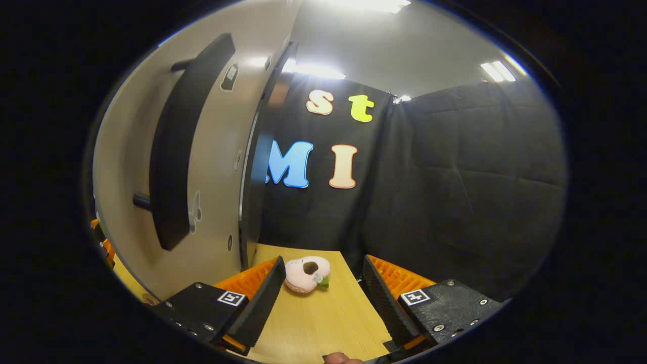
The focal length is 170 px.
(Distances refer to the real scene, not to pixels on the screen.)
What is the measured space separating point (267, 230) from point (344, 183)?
0.56 meters

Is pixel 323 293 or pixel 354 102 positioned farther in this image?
pixel 354 102

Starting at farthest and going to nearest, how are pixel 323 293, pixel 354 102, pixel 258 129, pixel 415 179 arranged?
pixel 354 102 → pixel 415 179 → pixel 323 293 → pixel 258 129

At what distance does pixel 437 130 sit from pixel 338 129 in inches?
25.01

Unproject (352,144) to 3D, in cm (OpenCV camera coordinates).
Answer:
(18.6, -30.4, 101.2)

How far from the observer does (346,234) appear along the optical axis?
3.267ft

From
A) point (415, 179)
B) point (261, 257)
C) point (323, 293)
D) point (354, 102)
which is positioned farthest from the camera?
point (354, 102)

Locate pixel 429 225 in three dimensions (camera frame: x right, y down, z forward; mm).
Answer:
(546, 231, 687)

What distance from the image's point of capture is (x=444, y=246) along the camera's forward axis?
574 millimetres

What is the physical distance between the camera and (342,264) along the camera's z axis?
2.285ft

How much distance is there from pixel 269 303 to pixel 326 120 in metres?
1.08

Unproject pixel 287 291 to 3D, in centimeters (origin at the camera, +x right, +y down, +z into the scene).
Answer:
(-12.6, 41.8, 43.8)

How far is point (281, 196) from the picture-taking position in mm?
870

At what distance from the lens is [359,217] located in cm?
101.8

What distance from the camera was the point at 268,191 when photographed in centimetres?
84.9

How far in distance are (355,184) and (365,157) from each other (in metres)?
0.22

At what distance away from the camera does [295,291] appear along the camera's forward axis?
17.55 inches

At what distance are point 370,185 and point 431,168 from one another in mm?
425

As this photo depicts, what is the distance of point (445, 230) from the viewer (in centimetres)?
60.0

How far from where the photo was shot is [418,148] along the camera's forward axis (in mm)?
844

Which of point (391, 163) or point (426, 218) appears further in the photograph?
point (391, 163)

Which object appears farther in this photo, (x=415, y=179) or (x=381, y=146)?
(x=381, y=146)

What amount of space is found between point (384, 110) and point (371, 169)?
59.3 cm
